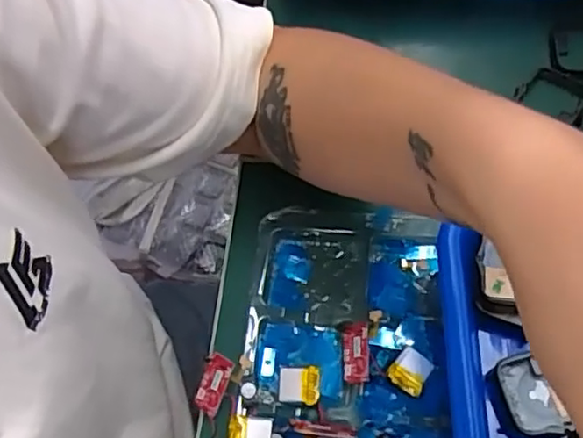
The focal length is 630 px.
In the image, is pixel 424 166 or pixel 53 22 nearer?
pixel 424 166

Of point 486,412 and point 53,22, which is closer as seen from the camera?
point 53,22

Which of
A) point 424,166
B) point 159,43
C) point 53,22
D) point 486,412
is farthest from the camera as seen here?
point 486,412

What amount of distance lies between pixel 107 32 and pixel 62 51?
2.2cm

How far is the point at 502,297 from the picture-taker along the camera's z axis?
307 mm

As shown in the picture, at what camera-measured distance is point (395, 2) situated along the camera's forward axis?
0.433 metres

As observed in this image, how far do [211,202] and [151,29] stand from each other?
2.305 feet

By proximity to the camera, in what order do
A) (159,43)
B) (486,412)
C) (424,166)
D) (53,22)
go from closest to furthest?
(424,166)
(53,22)
(159,43)
(486,412)

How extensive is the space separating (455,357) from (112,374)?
170 millimetres

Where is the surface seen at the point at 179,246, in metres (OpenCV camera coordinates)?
(-0.165, 0.040, 0.933)

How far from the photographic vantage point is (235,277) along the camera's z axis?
33.8 centimetres

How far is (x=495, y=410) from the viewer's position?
11.64 inches

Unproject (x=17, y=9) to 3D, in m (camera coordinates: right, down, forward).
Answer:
(-0.098, -0.075, 0.228)

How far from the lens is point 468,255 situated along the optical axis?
309mm

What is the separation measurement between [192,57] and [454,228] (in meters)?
0.146

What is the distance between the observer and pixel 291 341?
329 millimetres

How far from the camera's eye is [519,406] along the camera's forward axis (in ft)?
0.952

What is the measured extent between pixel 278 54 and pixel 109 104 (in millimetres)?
85

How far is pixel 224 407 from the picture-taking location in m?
0.307

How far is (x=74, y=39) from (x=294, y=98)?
92 mm

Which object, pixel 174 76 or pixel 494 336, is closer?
pixel 174 76

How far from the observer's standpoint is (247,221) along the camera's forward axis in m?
0.353

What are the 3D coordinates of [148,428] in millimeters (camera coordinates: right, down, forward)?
(-84, 123, 372)
